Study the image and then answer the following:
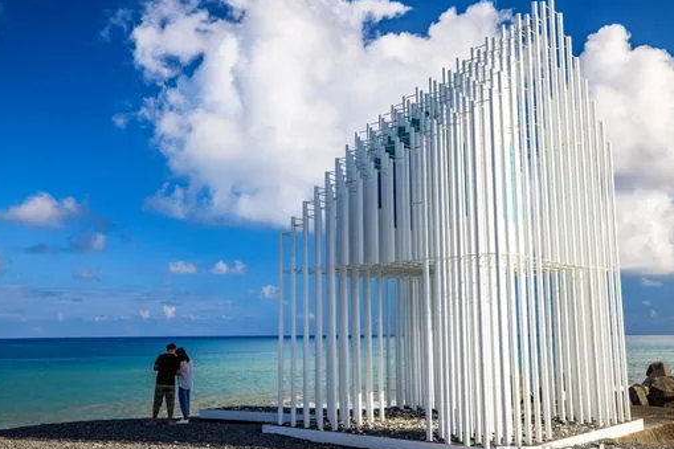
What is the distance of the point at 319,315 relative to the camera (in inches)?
709

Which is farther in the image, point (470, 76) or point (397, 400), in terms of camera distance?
point (397, 400)

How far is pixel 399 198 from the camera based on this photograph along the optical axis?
16772mm

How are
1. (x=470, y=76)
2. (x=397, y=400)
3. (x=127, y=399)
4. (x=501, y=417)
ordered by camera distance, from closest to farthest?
(x=501, y=417) < (x=470, y=76) < (x=397, y=400) < (x=127, y=399)

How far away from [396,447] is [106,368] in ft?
217

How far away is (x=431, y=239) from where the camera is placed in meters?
15.9

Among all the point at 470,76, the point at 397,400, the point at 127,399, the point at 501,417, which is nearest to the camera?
the point at 501,417

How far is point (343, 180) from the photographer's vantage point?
18.3 m

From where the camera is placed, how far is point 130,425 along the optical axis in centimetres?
1974

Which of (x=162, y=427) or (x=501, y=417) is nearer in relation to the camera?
(x=501, y=417)

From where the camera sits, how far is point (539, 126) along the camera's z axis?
1714 centimetres

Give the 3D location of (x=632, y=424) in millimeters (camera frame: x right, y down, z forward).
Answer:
(6807, 4608, 17498)

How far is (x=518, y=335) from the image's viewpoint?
15.2m

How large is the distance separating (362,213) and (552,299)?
16.0 feet

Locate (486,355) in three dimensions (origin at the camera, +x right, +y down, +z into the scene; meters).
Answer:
(2.85, 2.50, 14.47)

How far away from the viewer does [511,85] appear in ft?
53.1

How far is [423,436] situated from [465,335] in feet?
8.35

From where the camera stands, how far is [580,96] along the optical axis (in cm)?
1869

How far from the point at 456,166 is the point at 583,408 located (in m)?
6.73

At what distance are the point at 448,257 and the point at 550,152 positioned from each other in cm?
399

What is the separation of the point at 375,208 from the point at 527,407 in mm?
5500

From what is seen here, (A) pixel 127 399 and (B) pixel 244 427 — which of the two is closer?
(B) pixel 244 427

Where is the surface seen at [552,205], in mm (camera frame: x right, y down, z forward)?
(4838, -416, 16992)
